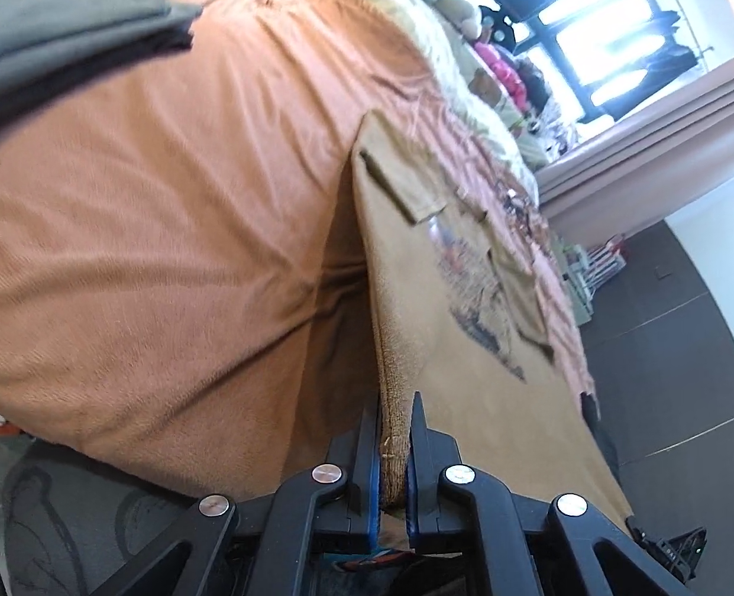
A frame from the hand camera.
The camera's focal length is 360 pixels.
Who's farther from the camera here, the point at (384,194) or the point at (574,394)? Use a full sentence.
Between the point at (384,194) and the point at (574,394), the more distant from the lens is the point at (574,394).
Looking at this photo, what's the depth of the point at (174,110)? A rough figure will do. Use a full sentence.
The camera is separated from the point at (174,110) by 24 cm.
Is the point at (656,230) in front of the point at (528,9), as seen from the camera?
Nope
